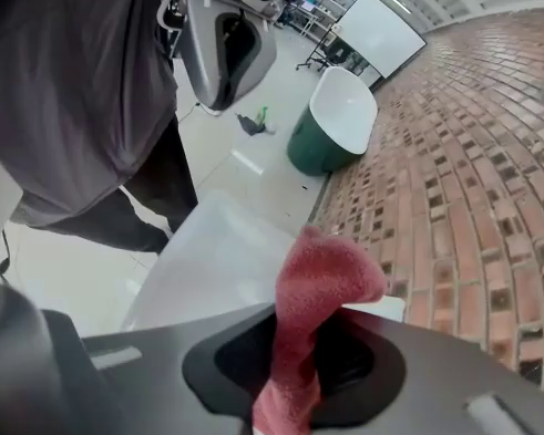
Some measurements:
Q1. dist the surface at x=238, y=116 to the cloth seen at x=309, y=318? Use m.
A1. 1.847

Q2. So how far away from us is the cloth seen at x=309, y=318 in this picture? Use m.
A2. 0.082

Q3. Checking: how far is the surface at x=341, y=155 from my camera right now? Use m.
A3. 1.142

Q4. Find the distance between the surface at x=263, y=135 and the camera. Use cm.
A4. 154.9

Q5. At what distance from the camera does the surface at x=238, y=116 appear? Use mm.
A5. 1546

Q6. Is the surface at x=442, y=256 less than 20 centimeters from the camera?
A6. No.

